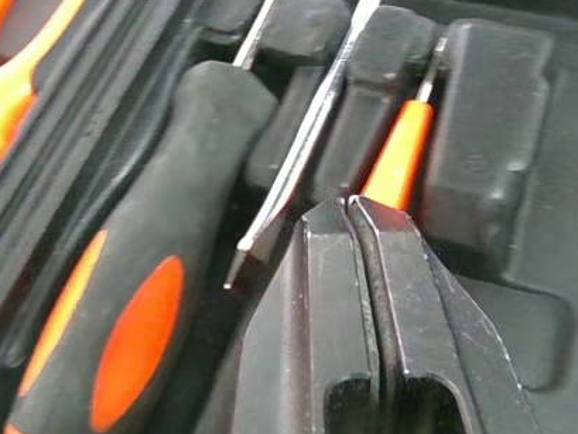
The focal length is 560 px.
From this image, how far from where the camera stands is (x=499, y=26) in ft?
0.40

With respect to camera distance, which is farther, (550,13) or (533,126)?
(550,13)

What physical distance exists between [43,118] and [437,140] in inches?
3.48

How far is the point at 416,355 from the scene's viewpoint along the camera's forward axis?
65 mm

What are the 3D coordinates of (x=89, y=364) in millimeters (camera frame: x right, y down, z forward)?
(-36, 27, 104)

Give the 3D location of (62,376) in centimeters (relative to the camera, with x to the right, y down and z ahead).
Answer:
(-4.1, 2.9, 10.4)

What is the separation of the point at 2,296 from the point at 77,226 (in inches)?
0.78

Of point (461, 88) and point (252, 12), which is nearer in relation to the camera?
point (461, 88)

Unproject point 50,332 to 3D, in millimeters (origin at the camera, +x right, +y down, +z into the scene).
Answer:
(-46, 22, 110)

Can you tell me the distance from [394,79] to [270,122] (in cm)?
2.9

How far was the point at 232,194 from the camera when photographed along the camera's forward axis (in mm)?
123

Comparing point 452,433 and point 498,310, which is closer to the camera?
point 452,433

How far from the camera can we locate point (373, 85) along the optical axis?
122 millimetres

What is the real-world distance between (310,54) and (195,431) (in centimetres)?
8.4

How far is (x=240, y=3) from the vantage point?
139 mm

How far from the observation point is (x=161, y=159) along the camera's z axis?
0.401 feet

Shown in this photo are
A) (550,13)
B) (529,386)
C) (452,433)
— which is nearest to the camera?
(452,433)

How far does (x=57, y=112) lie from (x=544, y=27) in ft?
0.39

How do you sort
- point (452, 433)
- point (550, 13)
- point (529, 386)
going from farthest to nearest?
point (550, 13) → point (529, 386) → point (452, 433)

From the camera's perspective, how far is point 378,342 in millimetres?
71

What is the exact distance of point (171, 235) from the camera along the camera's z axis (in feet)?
0.38

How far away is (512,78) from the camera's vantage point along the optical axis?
114 millimetres

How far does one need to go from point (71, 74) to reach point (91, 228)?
0.04 metres
